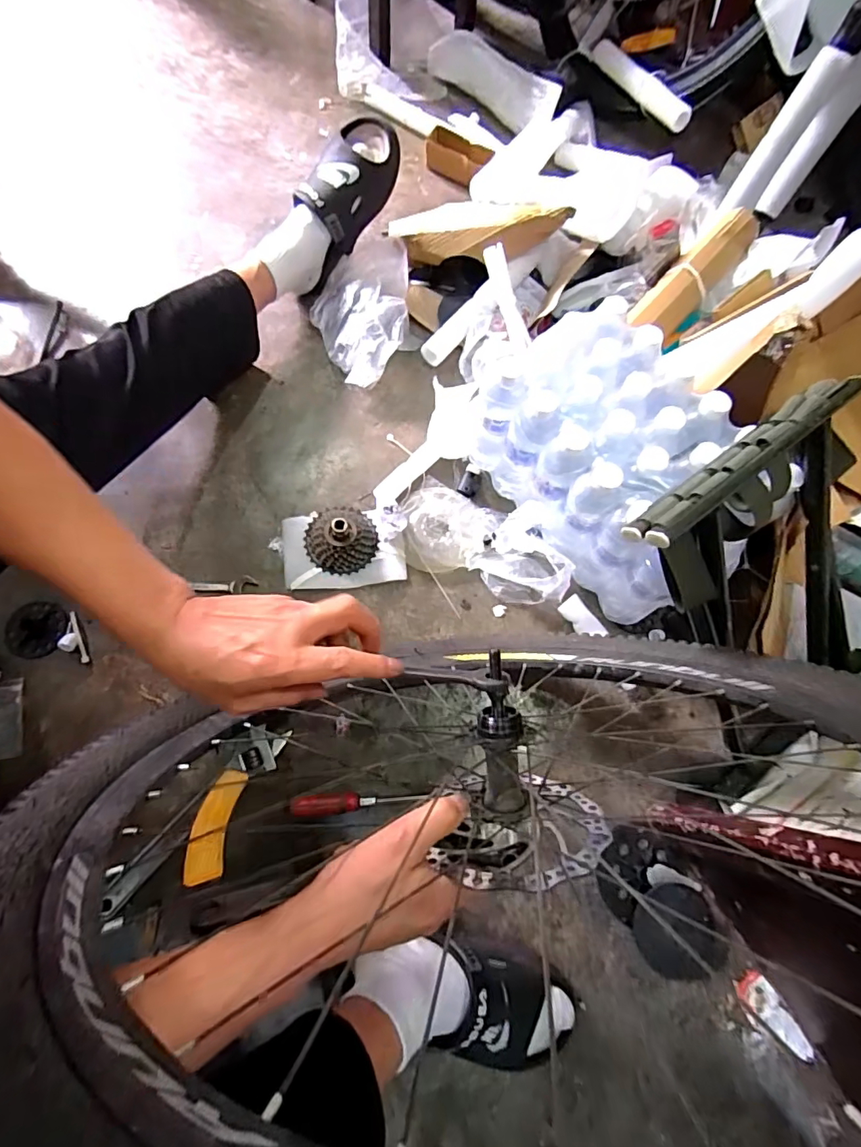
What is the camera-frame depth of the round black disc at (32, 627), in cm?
67.6
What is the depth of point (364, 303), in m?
0.811
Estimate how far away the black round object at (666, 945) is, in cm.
63.3
